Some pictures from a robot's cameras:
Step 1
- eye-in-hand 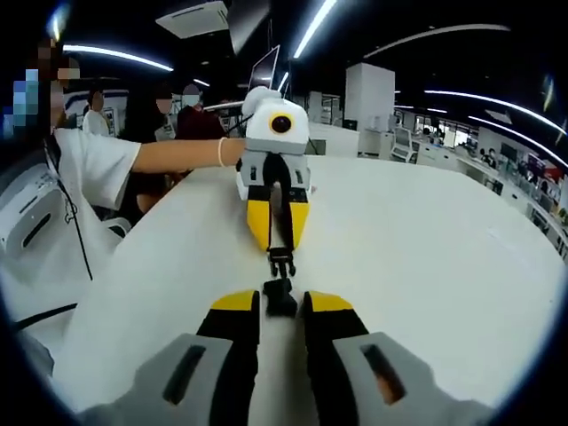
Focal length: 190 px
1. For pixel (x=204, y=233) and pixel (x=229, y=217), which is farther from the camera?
Pixel (x=229, y=217).
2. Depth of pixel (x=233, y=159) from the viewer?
11.9 inches.
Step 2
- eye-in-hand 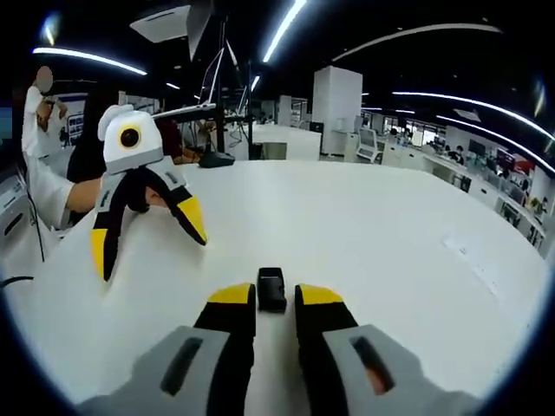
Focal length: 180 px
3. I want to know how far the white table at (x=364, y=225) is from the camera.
9.0 inches.
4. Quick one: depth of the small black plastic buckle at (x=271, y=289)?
4.6 inches.
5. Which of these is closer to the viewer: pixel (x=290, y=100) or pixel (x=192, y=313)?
Pixel (x=192, y=313).
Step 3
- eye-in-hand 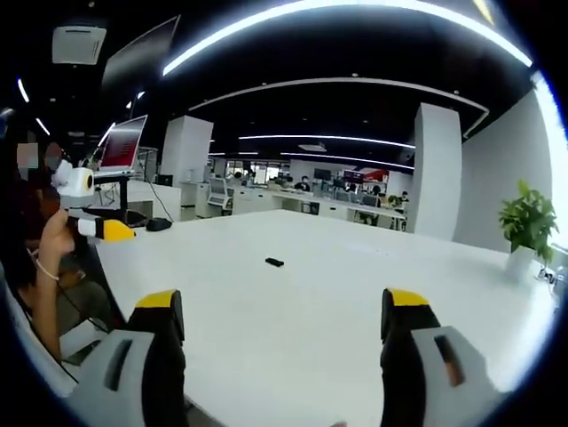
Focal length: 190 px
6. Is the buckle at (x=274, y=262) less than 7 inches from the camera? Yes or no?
No.
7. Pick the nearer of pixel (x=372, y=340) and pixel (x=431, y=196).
Pixel (x=372, y=340).
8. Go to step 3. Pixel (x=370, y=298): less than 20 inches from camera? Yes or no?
Yes.
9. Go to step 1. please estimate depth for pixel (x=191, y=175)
15.0 inches.
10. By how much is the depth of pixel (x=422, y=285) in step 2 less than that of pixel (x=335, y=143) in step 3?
182.6 inches.
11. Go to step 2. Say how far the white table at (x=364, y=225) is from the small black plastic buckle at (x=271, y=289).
6.7 inches.
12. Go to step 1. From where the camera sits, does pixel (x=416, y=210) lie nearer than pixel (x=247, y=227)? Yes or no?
No.
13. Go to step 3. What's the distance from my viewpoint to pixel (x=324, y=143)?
193.4 inches.
